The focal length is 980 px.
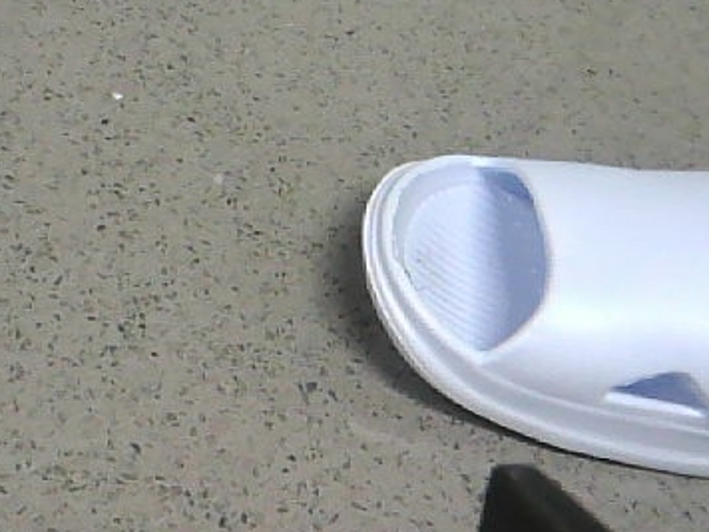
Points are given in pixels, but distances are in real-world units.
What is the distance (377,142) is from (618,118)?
0.397 ft

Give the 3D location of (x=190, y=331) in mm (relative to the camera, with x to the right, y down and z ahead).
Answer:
(-46, 19, 275)

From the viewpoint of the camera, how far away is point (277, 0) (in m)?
0.377

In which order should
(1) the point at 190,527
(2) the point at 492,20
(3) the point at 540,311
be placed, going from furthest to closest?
(2) the point at 492,20, (3) the point at 540,311, (1) the point at 190,527

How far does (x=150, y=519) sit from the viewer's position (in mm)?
240

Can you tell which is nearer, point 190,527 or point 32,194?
point 190,527

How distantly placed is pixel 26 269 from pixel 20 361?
2.9 centimetres

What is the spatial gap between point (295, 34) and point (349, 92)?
3.2 cm

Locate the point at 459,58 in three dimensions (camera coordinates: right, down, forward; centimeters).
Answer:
(4.2, -8.3, 40.2)

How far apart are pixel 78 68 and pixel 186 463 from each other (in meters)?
0.140

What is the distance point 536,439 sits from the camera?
29.4 cm

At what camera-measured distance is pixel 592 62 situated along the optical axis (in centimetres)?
43.7

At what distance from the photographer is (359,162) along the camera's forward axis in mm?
343

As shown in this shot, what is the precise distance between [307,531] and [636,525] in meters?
0.103

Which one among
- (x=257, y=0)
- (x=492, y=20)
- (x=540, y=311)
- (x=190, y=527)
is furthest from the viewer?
(x=492, y=20)

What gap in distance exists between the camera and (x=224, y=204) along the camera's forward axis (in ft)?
1.008

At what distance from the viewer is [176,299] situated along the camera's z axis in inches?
10.99

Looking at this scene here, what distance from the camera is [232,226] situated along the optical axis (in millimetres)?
304

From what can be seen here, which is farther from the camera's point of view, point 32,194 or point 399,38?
point 399,38

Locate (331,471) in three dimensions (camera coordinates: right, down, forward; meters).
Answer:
(-0.006, 0.056, 0.269)

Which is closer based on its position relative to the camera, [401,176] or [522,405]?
[522,405]

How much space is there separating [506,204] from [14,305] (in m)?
0.154

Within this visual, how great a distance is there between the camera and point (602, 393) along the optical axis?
28.1 cm
